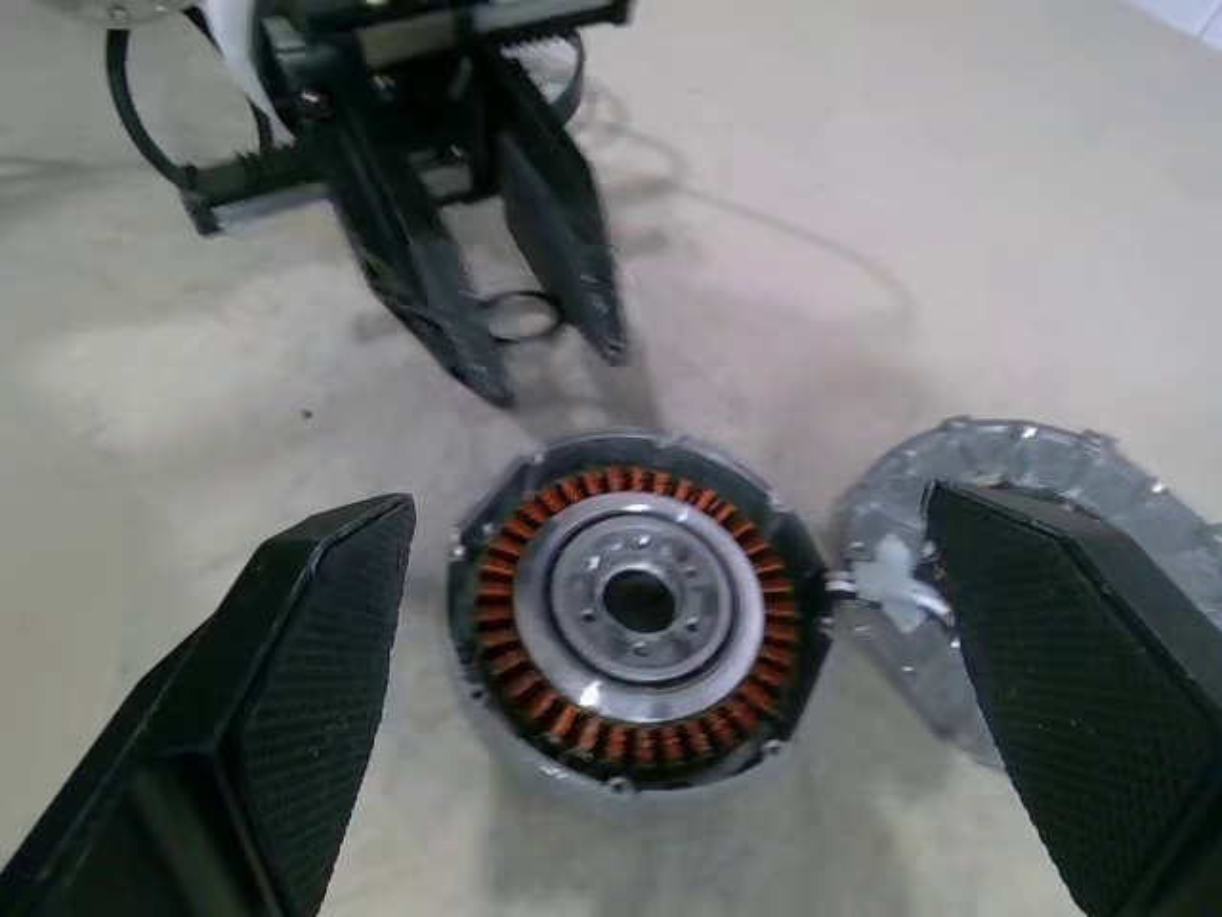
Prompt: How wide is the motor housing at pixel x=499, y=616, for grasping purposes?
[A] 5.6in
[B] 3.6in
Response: B

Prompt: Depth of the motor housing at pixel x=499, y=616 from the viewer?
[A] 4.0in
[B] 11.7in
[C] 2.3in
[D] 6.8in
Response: D

